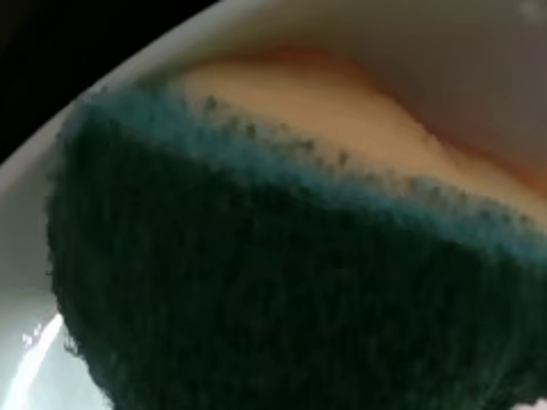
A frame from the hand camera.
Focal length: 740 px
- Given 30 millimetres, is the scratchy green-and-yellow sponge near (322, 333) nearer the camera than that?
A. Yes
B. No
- B.
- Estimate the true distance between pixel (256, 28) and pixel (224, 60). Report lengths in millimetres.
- 5 millimetres
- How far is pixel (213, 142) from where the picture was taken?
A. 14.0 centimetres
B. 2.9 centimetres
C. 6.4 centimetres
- C.
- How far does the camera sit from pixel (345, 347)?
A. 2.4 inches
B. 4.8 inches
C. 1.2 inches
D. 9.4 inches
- A.
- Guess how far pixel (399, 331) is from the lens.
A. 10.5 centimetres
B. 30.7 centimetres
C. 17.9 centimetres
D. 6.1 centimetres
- D.
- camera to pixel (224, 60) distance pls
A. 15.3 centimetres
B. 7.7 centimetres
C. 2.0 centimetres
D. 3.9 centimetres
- B.
